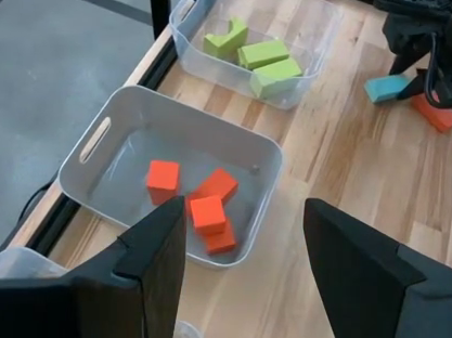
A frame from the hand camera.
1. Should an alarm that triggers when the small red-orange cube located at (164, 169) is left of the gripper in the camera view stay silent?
no
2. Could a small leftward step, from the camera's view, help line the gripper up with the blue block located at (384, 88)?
no
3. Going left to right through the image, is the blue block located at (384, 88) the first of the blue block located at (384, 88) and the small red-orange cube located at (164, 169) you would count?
no
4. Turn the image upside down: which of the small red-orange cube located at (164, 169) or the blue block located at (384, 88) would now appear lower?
the blue block
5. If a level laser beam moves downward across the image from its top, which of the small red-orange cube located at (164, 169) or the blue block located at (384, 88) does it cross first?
the blue block
